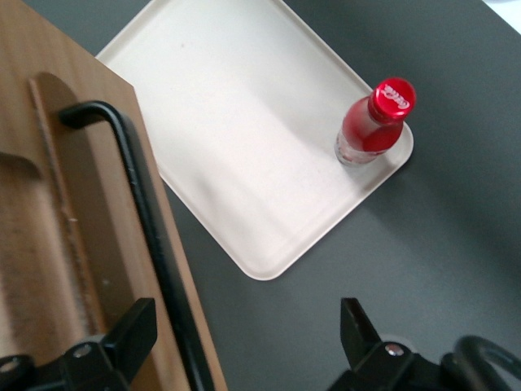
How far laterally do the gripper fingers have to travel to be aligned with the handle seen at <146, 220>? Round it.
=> Probably 2 inches to the left.
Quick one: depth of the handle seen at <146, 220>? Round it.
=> It's roughly 6 inches from the lens.
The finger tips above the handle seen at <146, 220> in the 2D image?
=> No.
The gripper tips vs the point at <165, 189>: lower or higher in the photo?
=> The gripper tips are lower in the photo.
